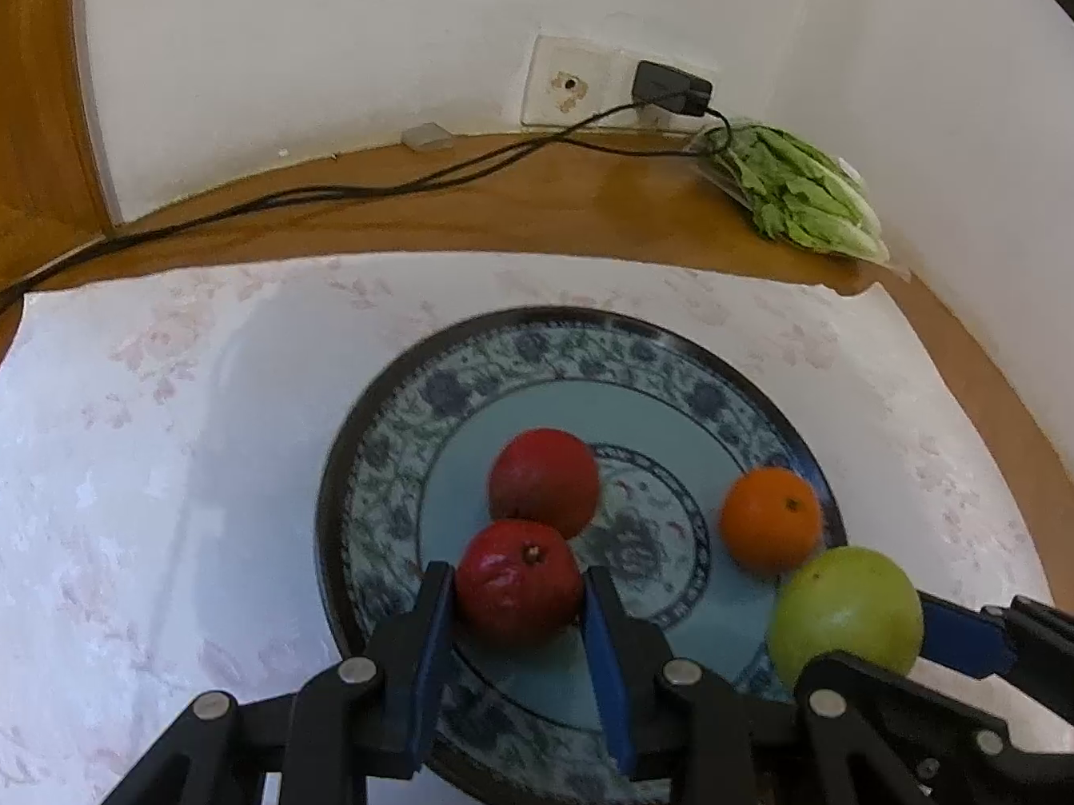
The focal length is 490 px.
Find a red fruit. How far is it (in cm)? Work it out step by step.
Location: (544, 478)
Endpoints: (493, 465), (598, 493)
Size in pixels = sqrt((598 - 493)^2 + (493 - 465)^2) = 109 px
Real size: about 3.0 cm
Distance from the camera = focal length * real size / size in pixels = 490 * 3.0 / 109 = 13.5 cm
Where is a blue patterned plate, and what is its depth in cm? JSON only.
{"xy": [673, 424], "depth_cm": 18.1}
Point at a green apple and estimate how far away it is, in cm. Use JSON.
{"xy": [851, 600], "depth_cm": 9.4}
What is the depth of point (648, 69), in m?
0.344
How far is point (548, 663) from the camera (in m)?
0.124
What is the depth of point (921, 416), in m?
0.233
